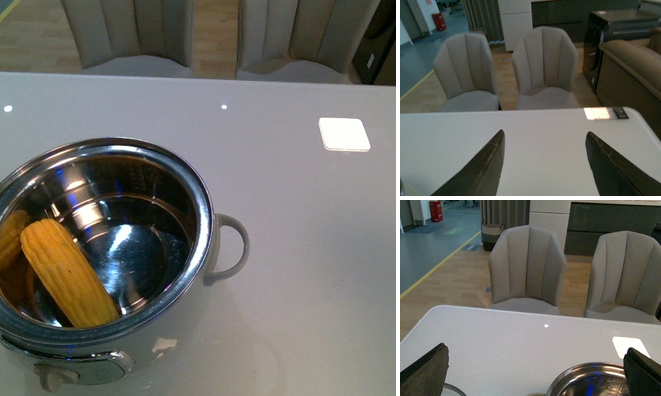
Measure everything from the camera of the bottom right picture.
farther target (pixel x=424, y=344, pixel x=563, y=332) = pixel x=563, y=332
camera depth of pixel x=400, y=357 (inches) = 22
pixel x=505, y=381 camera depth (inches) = 21
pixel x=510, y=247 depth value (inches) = 54
